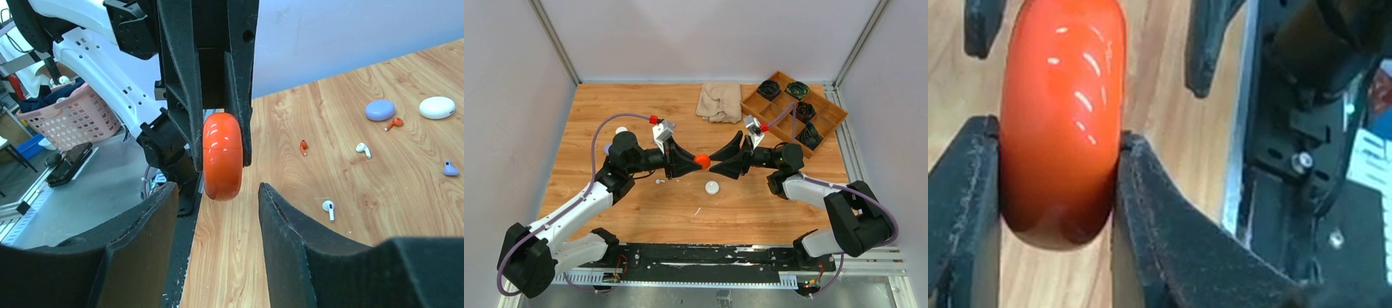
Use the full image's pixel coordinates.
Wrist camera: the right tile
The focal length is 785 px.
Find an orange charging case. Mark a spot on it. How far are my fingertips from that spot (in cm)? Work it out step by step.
Where the fingertips would meet: pixel (1056, 140), depth ≈ 14.9 cm
Orange charging case: pixel (1063, 87), depth ≈ 12.1 cm
Ahead = object depth − fingertip depth = 12.1 − 14.9 = -2.8 cm
Right of the fingertips ≈ 0.1 cm
Down from the fingertips ≈ -1.2 cm
Distance = √(ahead² + right² + down²) = √((-2.8)² + 0.1² + (-1.2)²) = 3.0 cm
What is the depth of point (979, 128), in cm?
13.7
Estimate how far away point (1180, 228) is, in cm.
9.3
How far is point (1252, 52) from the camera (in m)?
0.56
